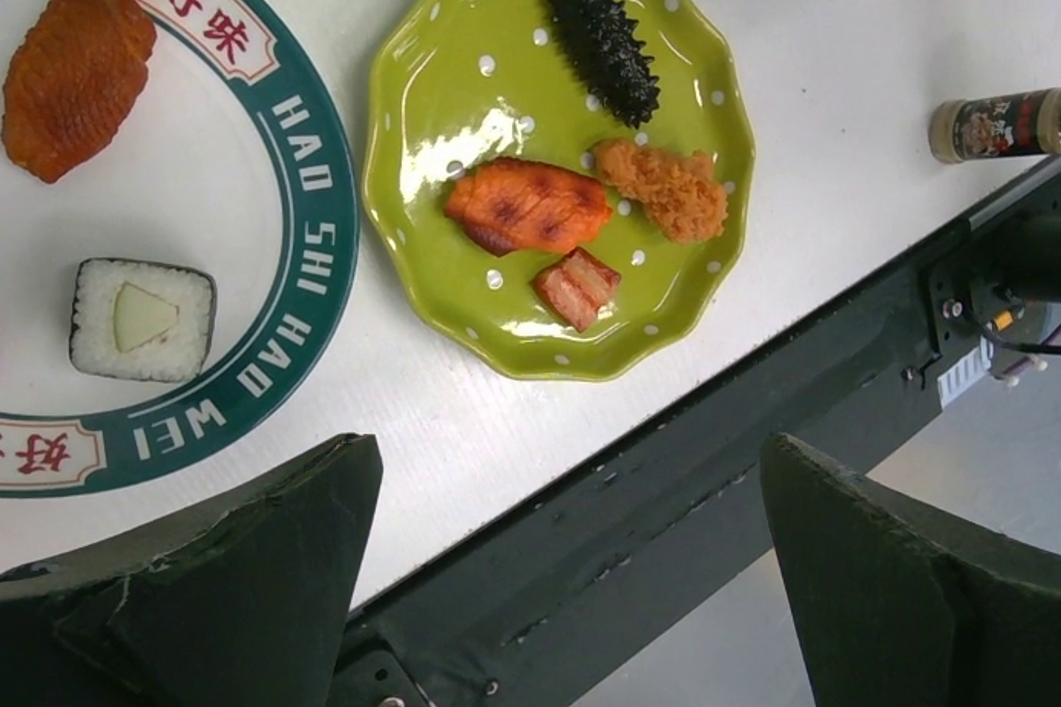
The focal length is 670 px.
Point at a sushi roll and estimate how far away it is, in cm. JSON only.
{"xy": [143, 318], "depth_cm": 22.8}
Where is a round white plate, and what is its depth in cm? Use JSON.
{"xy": [305, 223], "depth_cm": 26.0}
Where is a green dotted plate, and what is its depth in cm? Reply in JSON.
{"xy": [437, 117], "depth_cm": 27.8}
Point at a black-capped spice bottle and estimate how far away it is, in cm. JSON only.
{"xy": [1041, 121], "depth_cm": 37.4}
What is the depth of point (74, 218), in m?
0.232
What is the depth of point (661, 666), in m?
0.423
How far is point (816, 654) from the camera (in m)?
0.116
